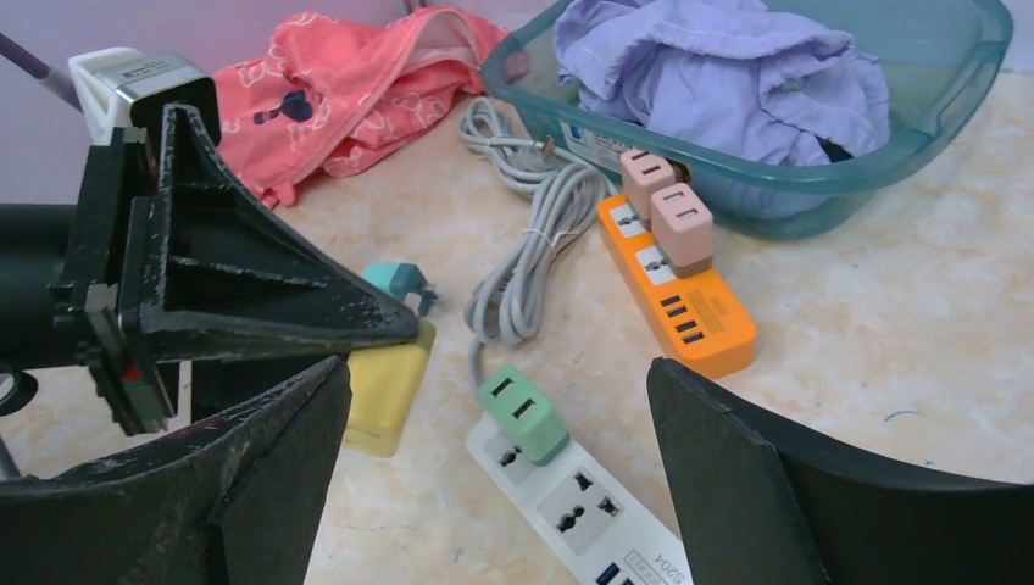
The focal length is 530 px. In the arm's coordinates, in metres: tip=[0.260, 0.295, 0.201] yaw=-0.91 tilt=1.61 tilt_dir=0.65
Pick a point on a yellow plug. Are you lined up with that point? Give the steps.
Yellow plug: at (385, 368)
Where the gripper would land, going straight down: (589, 544)
Error right in the image ≈ -0.047 m
Error up in the image ≈ 0.020 m
Image right, in the arm's axes = (cos(yaw), sin(yaw)) = (cos(-0.91), sin(-0.91)) = (0.614, -0.790)
Image up, in the arm's axes = (-sin(yaw), cos(yaw)) = (0.790, 0.614)
Move = error right × image right + error up × image up = -0.047 × (0.614, -0.790) + 0.020 × (0.790, 0.614) = (-0.013, 0.049) m
Target = tip + move = (0.260, 0.295) + (-0.013, 0.049) = (0.247, 0.344) m
Distance to move = √((-0.013)² + 0.049²) = 0.051 m
Lined up (within 0.02 m)? 0.051 ≥ 0.02, so no
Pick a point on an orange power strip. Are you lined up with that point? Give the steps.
Orange power strip: at (701, 323)
Where the gripper would land, going straight down: (589, 544)
Error right in the image ≈ 0.082 m
Error up in the image ≈ 0.119 m
Image right, in the arm's axes = (cos(yaw), sin(yaw)) = (cos(-0.91), sin(-0.91)) = (0.614, -0.790)
Image up, in the arm's axes = (-sin(yaw), cos(yaw)) = (0.790, 0.614)
Move = error right × image right + error up × image up = 0.082 × (0.614, -0.790) + 0.119 × (0.790, 0.614) = (0.144, 0.008) m
Target = tip + move = (0.260, 0.295) + (0.144, 0.008) = (0.404, 0.303) m
Distance to move = √(0.144² + 0.008²) = 0.144 m
Lined up (within 0.02 m)? 0.144 ≥ 0.02, so no
